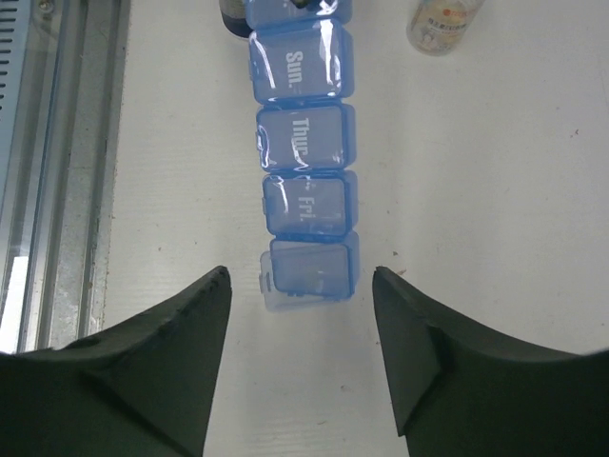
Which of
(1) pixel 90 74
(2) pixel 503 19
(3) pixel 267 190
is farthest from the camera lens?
(2) pixel 503 19

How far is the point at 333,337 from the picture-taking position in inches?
11.32

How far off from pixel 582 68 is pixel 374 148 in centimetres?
22.3

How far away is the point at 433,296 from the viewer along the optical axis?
0.976 ft

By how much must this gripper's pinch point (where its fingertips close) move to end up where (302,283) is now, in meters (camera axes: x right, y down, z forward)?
(0.000, 0.006, 0.017)

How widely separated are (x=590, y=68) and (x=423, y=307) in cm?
38.8

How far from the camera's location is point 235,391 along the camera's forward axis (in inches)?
10.87

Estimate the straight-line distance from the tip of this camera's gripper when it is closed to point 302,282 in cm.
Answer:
1.8

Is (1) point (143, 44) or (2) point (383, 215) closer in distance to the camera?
(2) point (383, 215)

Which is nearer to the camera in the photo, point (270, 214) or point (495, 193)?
point (270, 214)

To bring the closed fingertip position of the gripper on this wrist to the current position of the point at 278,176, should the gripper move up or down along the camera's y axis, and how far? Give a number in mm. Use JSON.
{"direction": "up", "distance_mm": 41}

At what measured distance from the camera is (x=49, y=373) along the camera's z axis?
0.045 metres

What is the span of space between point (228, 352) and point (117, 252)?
0.119 m

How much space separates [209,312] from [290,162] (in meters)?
0.072

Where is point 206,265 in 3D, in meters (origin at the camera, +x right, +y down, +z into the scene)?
(-0.079, 0.027, 0.295)

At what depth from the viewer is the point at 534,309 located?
299 millimetres

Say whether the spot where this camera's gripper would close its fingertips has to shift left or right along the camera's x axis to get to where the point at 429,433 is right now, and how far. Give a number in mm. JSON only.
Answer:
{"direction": "right", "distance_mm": 30}

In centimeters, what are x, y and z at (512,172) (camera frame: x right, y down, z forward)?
(18.2, -5.1, 32.4)

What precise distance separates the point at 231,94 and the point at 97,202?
0.479 ft

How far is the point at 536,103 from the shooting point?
0.339 metres

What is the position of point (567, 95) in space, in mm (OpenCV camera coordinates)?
(245, -127, 343)

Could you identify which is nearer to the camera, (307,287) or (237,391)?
(307,287)

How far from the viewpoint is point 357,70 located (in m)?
0.337

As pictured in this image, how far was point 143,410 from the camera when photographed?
0.071 meters

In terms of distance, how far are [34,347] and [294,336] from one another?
198 mm

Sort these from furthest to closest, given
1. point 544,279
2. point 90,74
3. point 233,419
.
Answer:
point 90,74, point 544,279, point 233,419

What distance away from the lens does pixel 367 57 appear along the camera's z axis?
341mm
